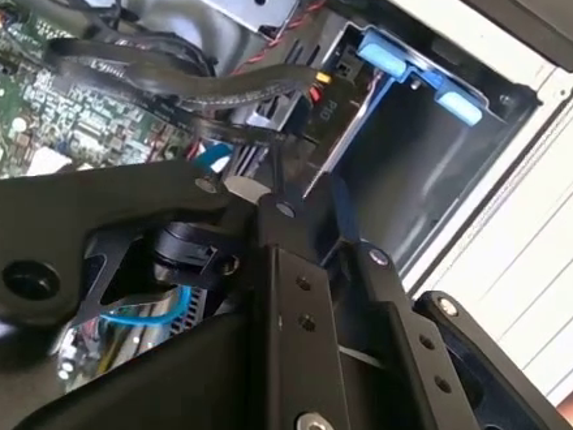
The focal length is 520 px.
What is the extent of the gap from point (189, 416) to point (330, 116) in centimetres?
13.2

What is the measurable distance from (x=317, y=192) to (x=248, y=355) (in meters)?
0.07

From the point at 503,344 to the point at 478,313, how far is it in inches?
1.61

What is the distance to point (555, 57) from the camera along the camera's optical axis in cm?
15.8

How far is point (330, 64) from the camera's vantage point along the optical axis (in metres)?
0.17

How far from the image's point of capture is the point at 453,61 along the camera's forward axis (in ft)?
0.56

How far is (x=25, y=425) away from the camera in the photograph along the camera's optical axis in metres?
0.06

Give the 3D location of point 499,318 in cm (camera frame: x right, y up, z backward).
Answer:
(17.0, -8.3, -41.3)

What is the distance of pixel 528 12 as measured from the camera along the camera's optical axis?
152 mm

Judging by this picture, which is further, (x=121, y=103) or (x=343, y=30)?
(x=121, y=103)

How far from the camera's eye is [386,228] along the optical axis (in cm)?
23.7

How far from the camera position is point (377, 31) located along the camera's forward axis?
0.17 m

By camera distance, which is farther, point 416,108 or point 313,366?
point 416,108

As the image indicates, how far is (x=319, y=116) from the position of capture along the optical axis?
181 millimetres

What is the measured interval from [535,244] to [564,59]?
0.26 meters

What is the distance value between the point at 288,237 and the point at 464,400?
4.8 cm

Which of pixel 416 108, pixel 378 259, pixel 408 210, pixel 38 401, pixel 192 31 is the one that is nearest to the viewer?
pixel 38 401

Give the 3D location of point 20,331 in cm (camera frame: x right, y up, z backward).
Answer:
(-3.3, -1.5, -6.4)

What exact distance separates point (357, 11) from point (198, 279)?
0.11 metres

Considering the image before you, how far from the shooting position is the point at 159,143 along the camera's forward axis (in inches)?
12.73

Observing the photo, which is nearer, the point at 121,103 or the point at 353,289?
the point at 353,289

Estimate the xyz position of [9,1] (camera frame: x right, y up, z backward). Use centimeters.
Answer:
(-15.7, 12.1, -28.6)

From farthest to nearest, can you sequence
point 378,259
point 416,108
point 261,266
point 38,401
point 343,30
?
point 416,108 > point 343,30 > point 378,259 > point 261,266 > point 38,401
